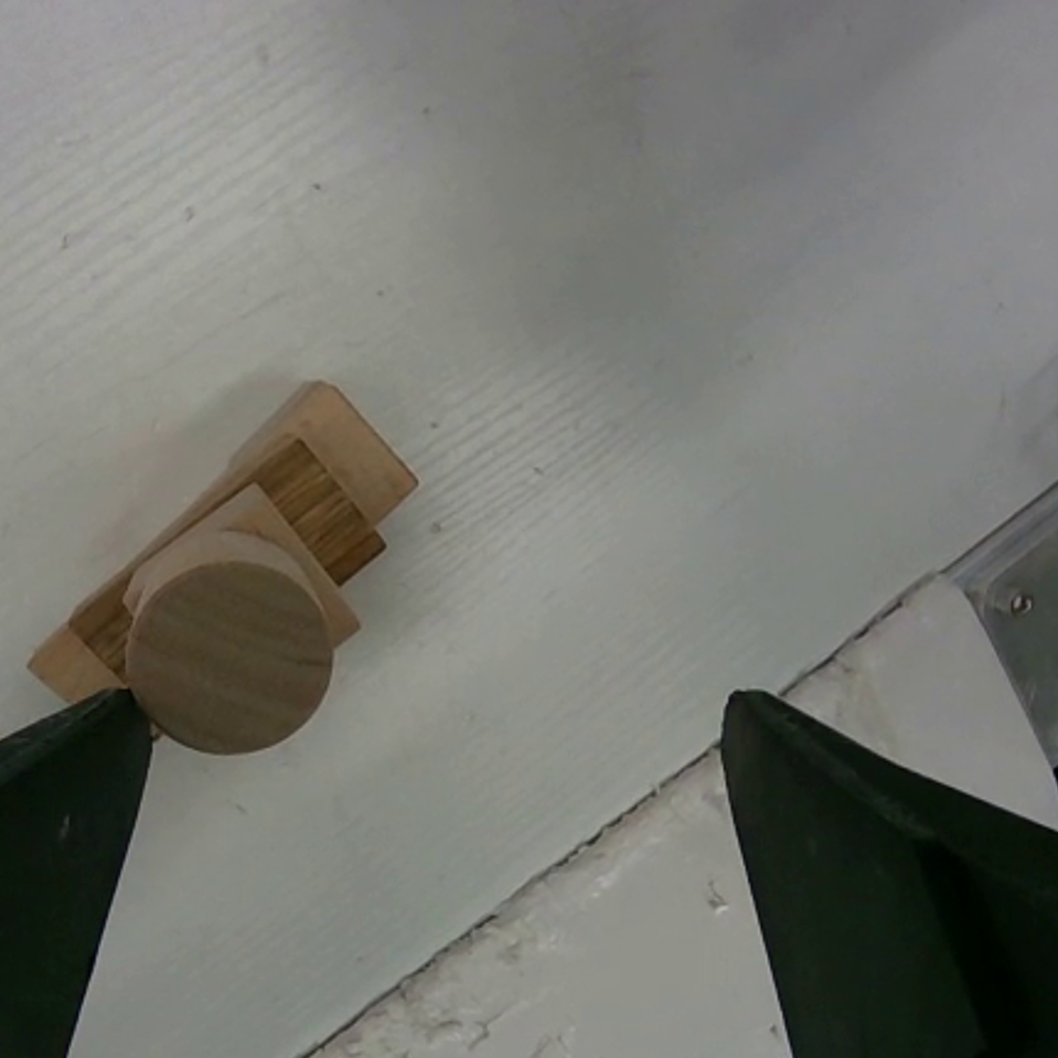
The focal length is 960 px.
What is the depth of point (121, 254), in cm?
23.0
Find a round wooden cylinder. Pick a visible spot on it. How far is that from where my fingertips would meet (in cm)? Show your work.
Where the fingertips would meet: at (425, 756), depth ≈ 14.8 cm
Round wooden cylinder: at (230, 640), depth ≈ 13.6 cm
Forward = object depth - fingertip depth = 13.6 - 14.8 = -1.2 cm
Right of the fingertips ≈ -2.7 cm
Down from the fingertips ≈ -1.8 cm
Distance = √(forward² + right² + down²) = √((-1.2)² + (-2.7)² + (-1.8)²) = 3.5 cm
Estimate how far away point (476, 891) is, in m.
0.291
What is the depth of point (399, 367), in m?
0.252
